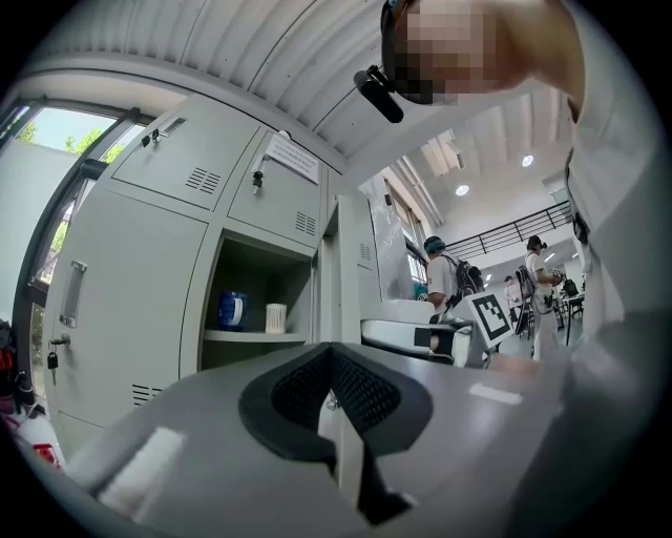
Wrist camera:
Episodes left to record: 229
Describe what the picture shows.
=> A fisheye view from a gripper shows a grey metal locker with an open compartment, a person with a blurred face leaning in from above, and other people standing in the room behind.
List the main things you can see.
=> Metal lockers, keys, a blue container, a white ribbed container, a black gripper, people, a black-and-white marker, a railing, ceiling lights
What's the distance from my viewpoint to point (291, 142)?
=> 51.6 cm
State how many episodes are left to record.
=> 229 episodes
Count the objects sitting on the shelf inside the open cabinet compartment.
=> There are two objects on the shelf.
